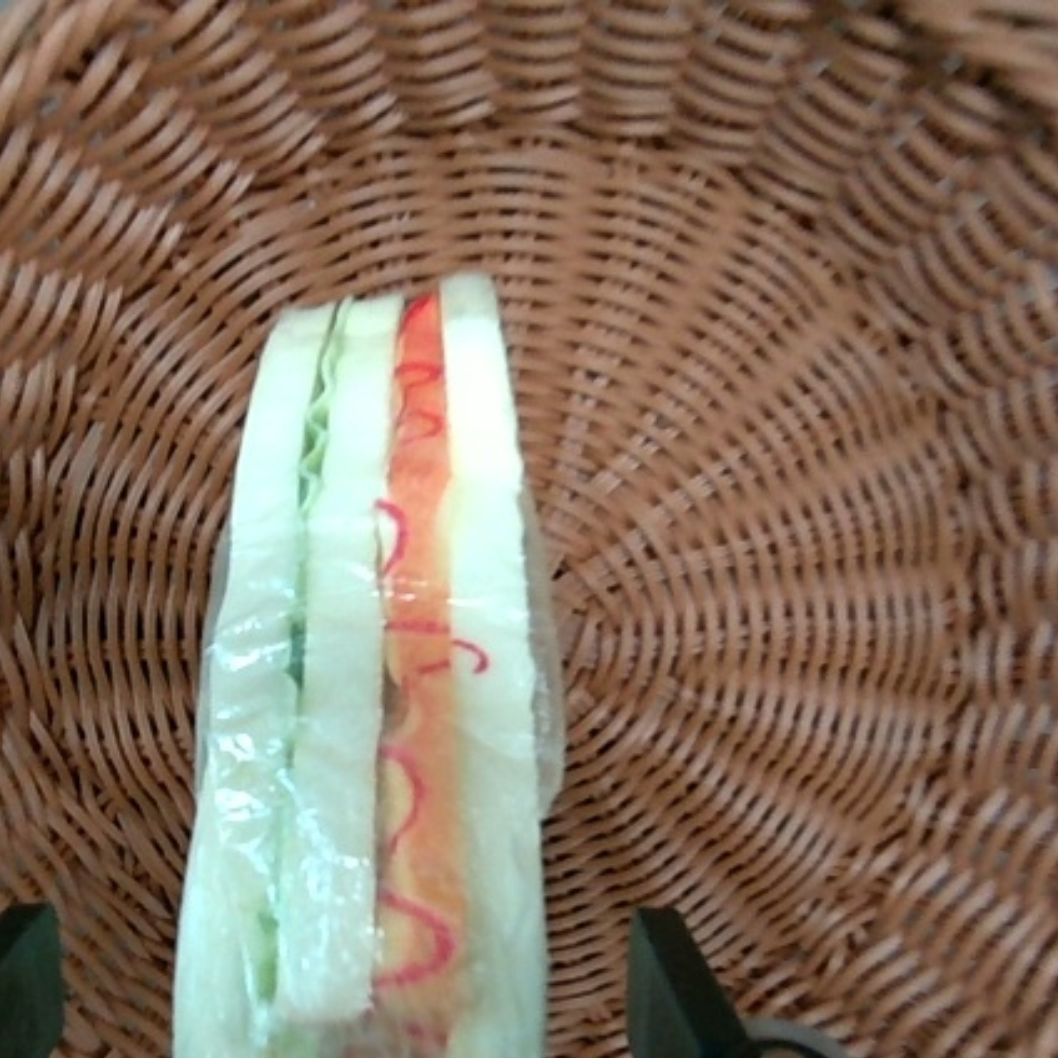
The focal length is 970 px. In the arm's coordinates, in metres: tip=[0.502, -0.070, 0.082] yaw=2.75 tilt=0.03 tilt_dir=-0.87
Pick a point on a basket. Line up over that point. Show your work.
Basket: at (852, 268)
Spot straight below the gripper: (351, 921)
Gap right in the picture ≈ 0.105 m
Gap up in the picture ≈ 0.117 m
Picture right, in the arm's axes = (cos(yaw), sin(yaw)) = (cos(2.75), sin(2.75)) = (-0.924, 0.382)
Picture up, in the arm's axes = (-sin(yaw), cos(yaw)) = (-0.382, -0.924)
Move = gap right × picture right + gap up × picture up = 0.105 × (-0.924, 0.382) + 0.117 × (-0.382, -0.924) = (-0.142, -0.068) m
Target = tip + move = (0.502, -0.070) + (-0.142, -0.068) = (0.360, -0.138) m
Length of the move = √((-0.142)² + (-0.068)²) = 0.157 m
Lined up already (within 0.02 m)? 0.157 ≥ 0.02, so no
